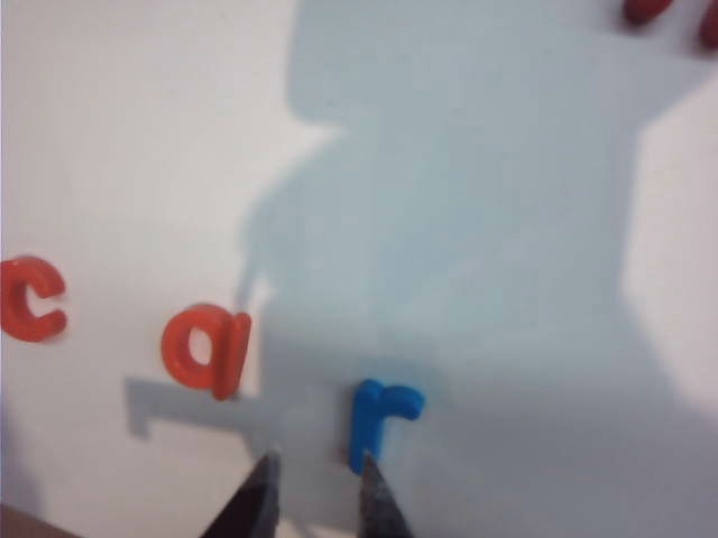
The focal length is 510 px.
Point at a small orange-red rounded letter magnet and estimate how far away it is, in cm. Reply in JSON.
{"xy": [228, 331], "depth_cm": 13.0}
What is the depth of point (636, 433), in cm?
11.1
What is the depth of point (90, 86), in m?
0.126
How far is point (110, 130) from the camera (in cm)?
12.7
